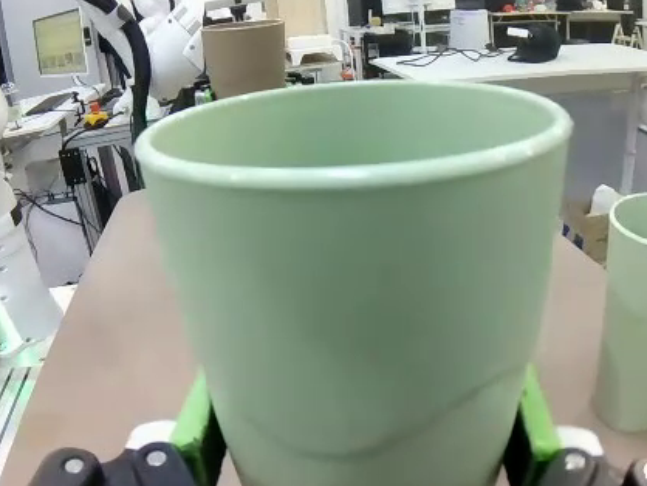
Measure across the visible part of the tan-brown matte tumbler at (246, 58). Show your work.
Physical span ≈ 8.1 cm
Edges: (204, 62), (283, 55)
Span in the image = √((283 - 204)² + (62 - 55)²) = 79 px
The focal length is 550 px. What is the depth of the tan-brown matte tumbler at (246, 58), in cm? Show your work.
Distance = focal length · physical span / span in the image = 550 · 8.1 / 79 = 56.4 cm
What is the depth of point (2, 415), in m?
0.627
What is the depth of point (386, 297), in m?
0.068
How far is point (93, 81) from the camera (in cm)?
319.8
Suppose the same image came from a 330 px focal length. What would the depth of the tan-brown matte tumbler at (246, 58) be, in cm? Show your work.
Distance = focal length · physical span / span in the image = 330 · 8.1 / 79 = 33.8 cm
